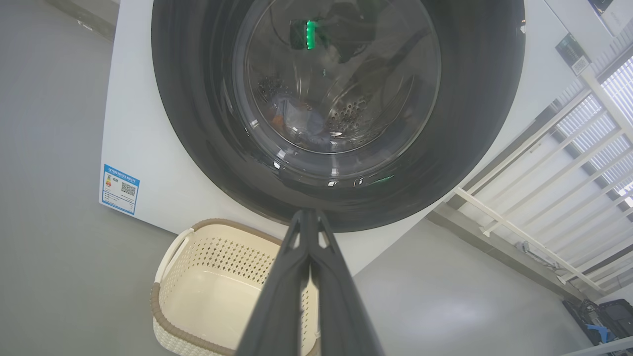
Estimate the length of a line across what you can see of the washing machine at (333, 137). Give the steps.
Real span ≈ 68.6 cm
Endpoints: (103, 137), (515, 137)
Apparent span = 515 - 103 = 412 px
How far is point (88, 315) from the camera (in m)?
0.365
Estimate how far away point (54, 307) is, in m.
0.346
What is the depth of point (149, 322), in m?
0.402
